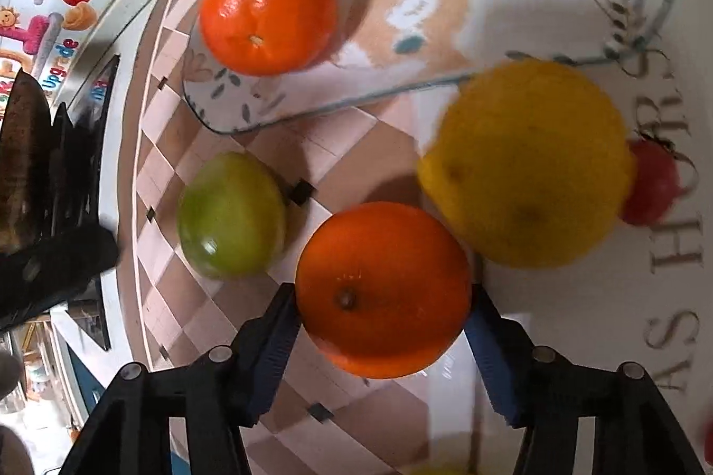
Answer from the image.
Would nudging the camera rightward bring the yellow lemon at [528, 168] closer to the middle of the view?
yes
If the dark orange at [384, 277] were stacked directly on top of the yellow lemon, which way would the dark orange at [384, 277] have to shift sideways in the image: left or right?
right
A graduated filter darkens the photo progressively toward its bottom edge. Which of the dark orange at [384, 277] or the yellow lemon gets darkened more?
the dark orange
